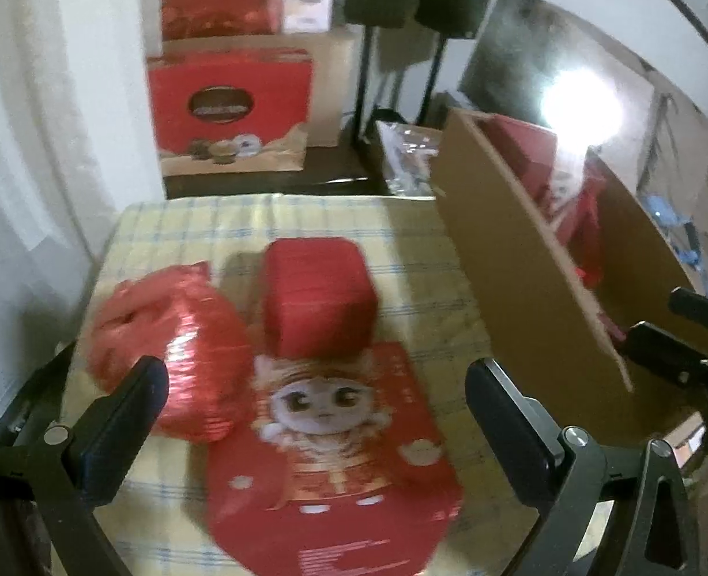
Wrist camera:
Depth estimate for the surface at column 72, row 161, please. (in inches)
10.9
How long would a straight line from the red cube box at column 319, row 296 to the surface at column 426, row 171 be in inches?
23.3
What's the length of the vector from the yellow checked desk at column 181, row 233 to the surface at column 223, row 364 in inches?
7.8
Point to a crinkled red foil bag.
column 181, row 343
